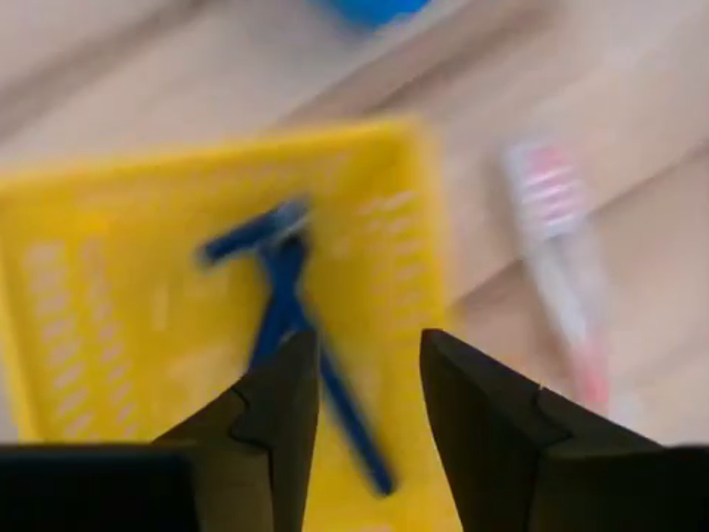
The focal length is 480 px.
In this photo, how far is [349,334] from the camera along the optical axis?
0.589ft

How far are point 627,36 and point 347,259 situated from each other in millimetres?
139

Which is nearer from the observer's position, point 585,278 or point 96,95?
point 96,95

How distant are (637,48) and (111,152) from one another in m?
0.20

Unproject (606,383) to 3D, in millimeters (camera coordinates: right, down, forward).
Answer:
(103, 48, 200)

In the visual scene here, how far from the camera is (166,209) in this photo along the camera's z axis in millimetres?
164

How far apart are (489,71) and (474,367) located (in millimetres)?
138

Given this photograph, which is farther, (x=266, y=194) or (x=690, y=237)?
(x=690, y=237)

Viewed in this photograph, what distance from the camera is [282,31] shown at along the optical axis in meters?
0.17

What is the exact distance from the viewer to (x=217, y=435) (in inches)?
2.37

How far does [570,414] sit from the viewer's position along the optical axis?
0.07 m

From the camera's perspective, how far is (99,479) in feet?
0.11

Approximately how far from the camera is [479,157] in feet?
0.61

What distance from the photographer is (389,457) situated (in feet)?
0.61

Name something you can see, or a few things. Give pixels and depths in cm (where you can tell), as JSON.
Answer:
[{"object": "dark blue plastic razor", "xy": [293, 312], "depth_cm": 17.0}, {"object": "small yellow mesh basket", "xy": [31, 281]}]

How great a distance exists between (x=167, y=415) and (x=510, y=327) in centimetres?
13.6

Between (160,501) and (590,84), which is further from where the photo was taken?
(590,84)

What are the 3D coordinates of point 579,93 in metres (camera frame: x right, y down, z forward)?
(0.087, -0.067, 0.189)
